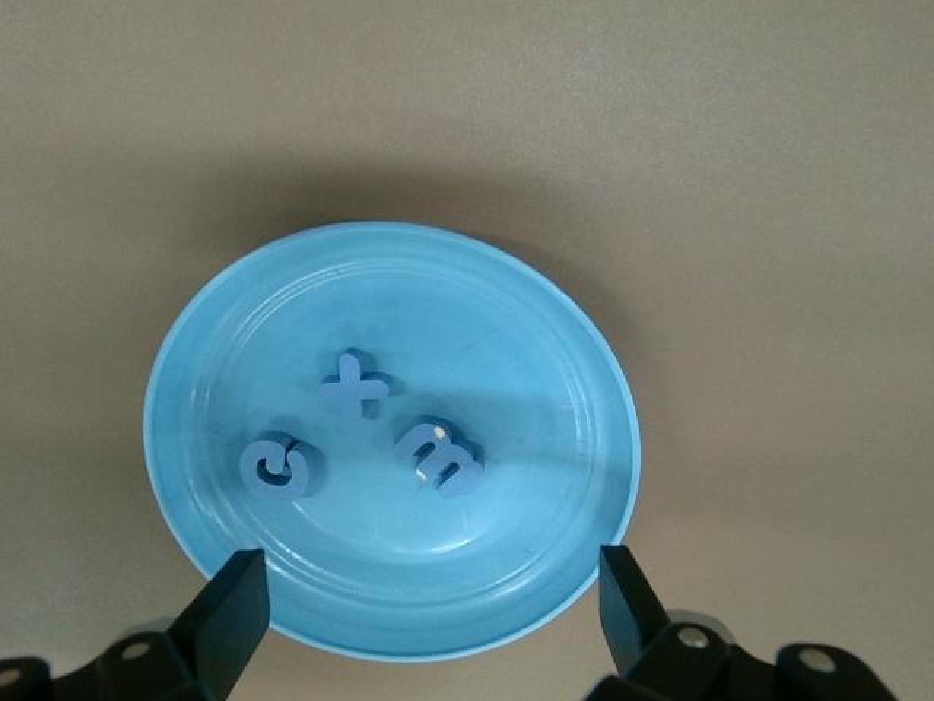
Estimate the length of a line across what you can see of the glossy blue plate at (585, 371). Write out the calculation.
Actual size: about 19.3 cm
Edge pixels: (200, 291), (585, 590)
Size in the image = sqrt((585 - 200)^2 + (590 - 291)^2) = 487 px
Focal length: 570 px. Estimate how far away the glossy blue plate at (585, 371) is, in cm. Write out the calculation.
Distance from the camera = focal length * actual size / size in the image = 570 * 19.3 / 487 = 22.6 cm
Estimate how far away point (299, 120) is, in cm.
20.6
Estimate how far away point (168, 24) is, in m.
0.197
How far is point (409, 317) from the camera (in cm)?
22.4
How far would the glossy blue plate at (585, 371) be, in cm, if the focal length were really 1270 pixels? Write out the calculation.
Distance from the camera = focal length * actual size / size in the image = 1270 * 19.3 / 487 = 50.3 cm
